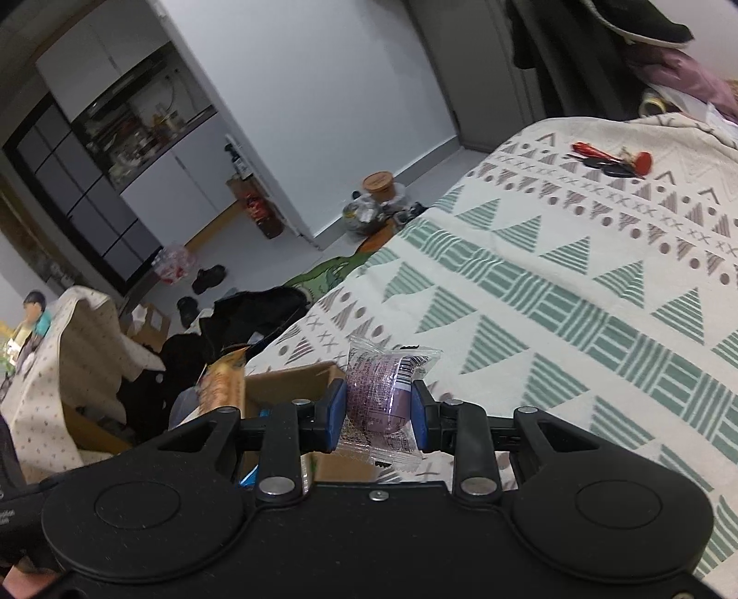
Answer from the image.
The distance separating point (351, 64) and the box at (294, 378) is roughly 1.345 metres.
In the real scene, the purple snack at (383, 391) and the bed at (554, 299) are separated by 0.304 metres, point to point.
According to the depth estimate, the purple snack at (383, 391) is 0.128 metres from the camera.
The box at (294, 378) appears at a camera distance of 0.338 metres.
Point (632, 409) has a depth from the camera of 0.237 metres.
